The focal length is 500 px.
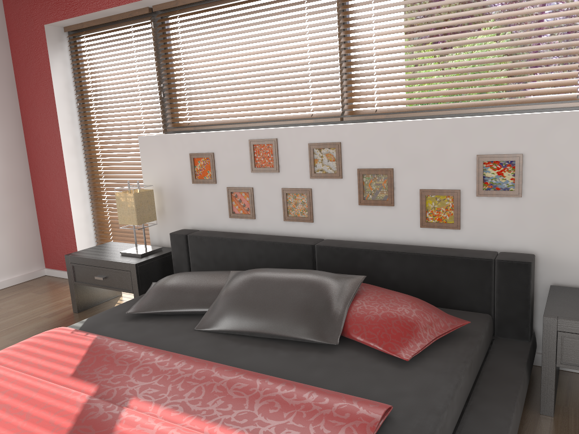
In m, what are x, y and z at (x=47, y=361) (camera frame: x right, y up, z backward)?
(-0.99, -0.59, -2.04)

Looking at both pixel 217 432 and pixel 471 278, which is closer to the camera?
pixel 217 432

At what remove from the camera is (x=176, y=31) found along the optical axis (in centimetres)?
354

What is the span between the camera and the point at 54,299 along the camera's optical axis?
3.87 metres

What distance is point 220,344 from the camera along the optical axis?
216cm

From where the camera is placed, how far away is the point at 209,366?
6.17 ft

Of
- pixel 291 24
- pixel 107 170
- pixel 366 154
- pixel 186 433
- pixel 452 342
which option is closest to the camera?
pixel 186 433

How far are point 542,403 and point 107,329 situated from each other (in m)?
1.95

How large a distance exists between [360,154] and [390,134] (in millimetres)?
196

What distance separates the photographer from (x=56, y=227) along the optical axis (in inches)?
172

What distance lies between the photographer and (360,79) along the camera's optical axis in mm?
2914

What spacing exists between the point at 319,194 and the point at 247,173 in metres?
0.51

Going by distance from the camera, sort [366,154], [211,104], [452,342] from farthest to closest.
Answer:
[211,104]
[366,154]
[452,342]

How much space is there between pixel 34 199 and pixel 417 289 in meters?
3.55

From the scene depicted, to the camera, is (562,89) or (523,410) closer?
(523,410)

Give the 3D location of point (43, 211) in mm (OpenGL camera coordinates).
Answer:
(-2167, 47, -4423)

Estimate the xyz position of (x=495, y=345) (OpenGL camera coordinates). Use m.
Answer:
(0.93, -0.58, -2.25)

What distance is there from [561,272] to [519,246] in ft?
0.69

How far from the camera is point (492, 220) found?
7.92 feet

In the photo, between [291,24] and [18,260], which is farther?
[18,260]

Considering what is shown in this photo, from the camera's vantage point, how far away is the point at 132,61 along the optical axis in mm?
3792

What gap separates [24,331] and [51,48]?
2.22m

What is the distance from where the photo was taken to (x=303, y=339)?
2.08 m
